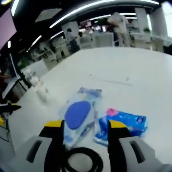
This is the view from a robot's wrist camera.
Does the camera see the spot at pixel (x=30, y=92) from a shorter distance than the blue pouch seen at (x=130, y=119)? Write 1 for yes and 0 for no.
0
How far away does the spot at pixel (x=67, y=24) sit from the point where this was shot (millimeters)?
about 3720 millimeters
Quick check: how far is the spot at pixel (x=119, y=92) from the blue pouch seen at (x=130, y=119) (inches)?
about 4.6 inches
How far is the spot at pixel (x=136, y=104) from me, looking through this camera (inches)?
about 8.1 inches
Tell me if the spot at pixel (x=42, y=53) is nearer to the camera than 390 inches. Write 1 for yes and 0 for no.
1
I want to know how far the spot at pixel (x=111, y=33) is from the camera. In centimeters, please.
about 115.0 centimeters
